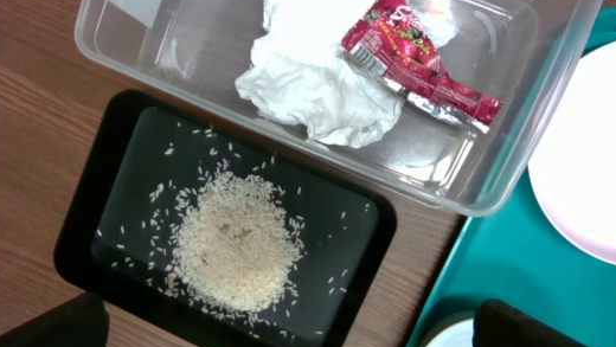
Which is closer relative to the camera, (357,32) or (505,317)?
(505,317)

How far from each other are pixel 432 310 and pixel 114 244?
0.314 m

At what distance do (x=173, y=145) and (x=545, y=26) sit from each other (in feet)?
1.129

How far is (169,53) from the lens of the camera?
361 mm

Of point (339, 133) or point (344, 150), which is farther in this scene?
point (344, 150)

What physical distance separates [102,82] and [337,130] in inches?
9.41

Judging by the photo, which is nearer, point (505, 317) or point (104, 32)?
point (505, 317)

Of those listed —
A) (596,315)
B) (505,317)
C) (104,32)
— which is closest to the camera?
(505,317)

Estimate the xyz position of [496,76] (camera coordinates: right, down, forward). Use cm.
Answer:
(16.4, -8.4, 34.0)

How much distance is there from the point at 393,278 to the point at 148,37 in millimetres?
317

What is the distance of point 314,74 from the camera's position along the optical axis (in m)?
0.334

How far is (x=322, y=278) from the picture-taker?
0.360 metres

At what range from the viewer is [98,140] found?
354 millimetres

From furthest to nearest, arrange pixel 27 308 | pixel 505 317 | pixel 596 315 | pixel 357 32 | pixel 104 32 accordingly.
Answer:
1. pixel 27 308
2. pixel 596 315
3. pixel 357 32
4. pixel 104 32
5. pixel 505 317

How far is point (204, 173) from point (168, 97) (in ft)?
0.265

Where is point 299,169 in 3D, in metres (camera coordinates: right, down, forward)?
(-0.009, -0.003, 0.358)

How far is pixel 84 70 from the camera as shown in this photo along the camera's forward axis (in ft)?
1.232

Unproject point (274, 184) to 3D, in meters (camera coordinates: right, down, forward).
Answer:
(-0.032, 0.010, 0.360)

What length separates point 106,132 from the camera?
1.170ft

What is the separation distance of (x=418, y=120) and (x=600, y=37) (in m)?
0.164

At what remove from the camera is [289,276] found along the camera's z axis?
362mm

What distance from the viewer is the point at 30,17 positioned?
38.0cm

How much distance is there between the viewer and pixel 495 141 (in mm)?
339
